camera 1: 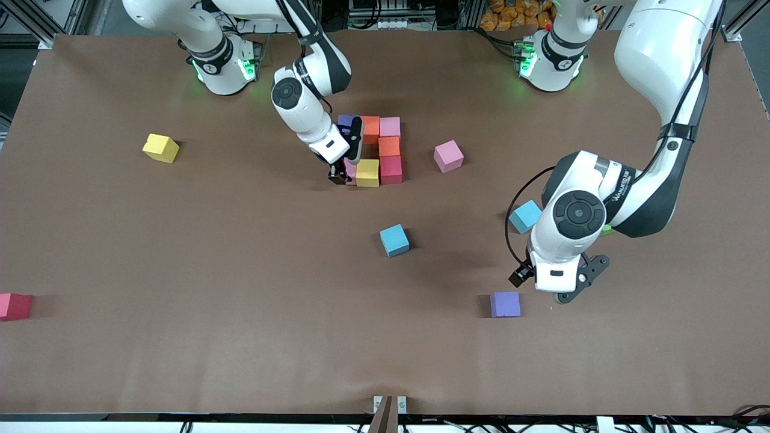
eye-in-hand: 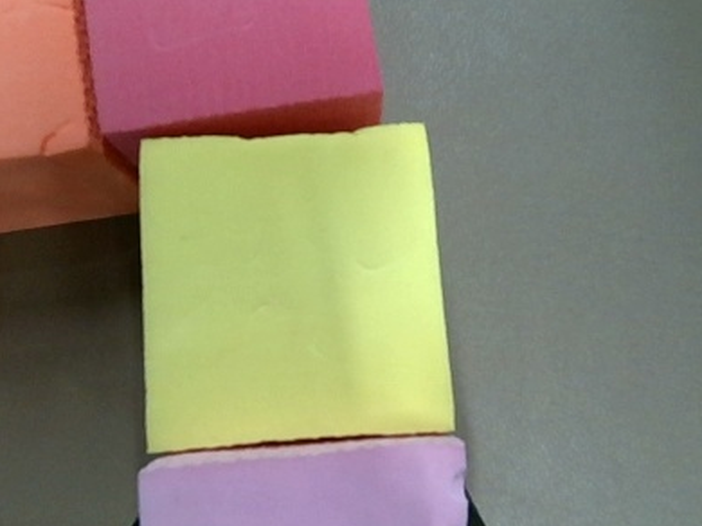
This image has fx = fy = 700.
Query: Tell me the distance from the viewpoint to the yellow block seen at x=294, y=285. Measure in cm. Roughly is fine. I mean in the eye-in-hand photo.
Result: 14
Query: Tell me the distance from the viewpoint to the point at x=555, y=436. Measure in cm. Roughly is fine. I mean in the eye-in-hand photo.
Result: 19
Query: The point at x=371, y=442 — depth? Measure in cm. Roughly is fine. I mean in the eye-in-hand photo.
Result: 13
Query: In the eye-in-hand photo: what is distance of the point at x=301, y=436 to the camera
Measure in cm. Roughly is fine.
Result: 14
